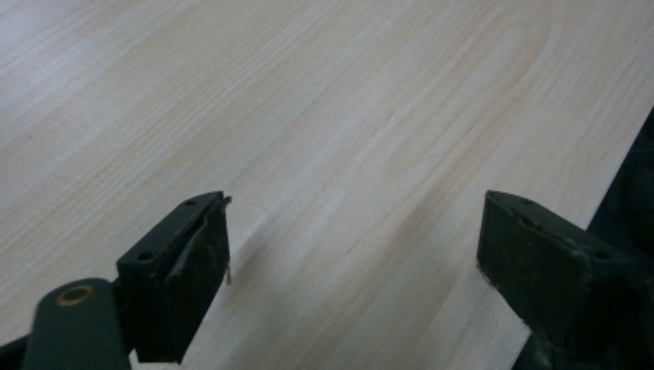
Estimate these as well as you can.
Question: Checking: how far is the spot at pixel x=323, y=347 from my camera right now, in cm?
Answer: I'd estimate 10.6 cm.

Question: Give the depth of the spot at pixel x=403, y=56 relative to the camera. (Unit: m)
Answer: Looks like 0.147 m.

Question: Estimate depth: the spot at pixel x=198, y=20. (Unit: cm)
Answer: 15.4 cm, roughly.

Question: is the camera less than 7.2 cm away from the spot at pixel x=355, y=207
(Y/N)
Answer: N

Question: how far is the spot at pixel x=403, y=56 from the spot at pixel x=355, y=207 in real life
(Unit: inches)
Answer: I'd say 2.9 in.

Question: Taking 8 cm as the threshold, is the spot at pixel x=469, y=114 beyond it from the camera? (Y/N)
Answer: Y

